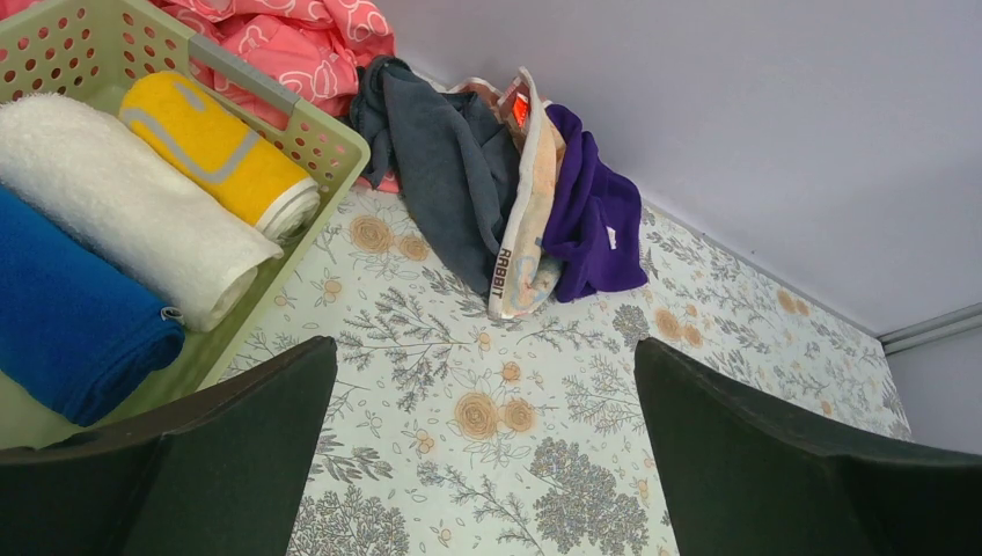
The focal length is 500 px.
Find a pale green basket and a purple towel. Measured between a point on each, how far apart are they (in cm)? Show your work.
Pale green basket: pixel (80, 45), depth: about 32.7 cm
Purple towel: pixel (594, 219), depth: about 49.5 cm
Offset across the image: about 38.6 cm
Depth offset = 49.5 - 32.7 = 16.8 cm
Total distance = sqrt(offset across the image^2 + depth offset^2) = sqrt(38.6^2 + 16.8^2) = 42.1 cm
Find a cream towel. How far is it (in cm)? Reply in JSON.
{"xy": [80, 167], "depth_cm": 28.4}
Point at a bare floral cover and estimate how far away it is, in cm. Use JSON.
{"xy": [482, 458], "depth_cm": 39.5}
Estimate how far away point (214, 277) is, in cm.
29.2
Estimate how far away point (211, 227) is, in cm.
30.4
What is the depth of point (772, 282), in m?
0.759
